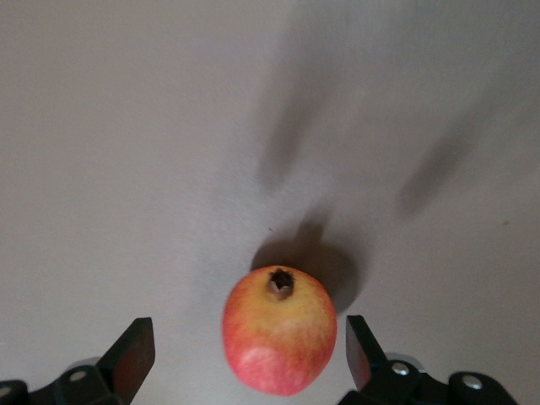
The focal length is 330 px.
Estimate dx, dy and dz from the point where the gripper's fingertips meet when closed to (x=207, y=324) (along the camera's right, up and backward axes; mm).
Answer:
(-42, -40, -107)

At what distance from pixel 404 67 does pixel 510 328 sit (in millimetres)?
180

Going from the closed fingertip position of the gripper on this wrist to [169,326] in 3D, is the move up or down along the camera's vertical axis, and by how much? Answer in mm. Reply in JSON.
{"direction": "down", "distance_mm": 47}

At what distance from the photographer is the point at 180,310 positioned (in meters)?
0.27

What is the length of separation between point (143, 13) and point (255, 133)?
0.303 ft

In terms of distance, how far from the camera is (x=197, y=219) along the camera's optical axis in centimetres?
23.4

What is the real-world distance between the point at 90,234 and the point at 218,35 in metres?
0.18

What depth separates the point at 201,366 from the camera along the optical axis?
11.61 inches

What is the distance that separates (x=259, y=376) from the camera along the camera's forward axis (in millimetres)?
180

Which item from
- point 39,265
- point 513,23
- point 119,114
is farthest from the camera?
point 39,265

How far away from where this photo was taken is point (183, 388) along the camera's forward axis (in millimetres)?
315

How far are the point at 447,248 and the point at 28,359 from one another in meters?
0.44

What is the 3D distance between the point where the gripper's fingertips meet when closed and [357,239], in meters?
0.09

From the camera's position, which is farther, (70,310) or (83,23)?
(70,310)

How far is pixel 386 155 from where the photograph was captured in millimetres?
185

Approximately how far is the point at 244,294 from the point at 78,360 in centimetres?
26.2

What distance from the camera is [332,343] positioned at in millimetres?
193

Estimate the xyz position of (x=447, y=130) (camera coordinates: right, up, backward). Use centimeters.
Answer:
(9.3, 3.9, -17.2)

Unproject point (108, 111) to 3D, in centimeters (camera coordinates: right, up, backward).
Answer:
(-10.8, 6.1, -21.5)

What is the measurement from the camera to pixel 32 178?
0.821 ft

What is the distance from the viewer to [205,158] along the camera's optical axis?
212mm

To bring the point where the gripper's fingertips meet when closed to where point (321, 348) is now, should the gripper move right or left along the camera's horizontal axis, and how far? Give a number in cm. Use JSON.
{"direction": "right", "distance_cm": 3.9}

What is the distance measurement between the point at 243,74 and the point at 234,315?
0.453 feet

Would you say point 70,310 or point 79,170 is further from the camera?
point 70,310

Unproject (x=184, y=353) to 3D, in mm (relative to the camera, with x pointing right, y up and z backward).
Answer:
(-79, -136, -293)

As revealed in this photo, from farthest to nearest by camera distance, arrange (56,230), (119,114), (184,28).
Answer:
1. (56,230)
2. (119,114)
3. (184,28)
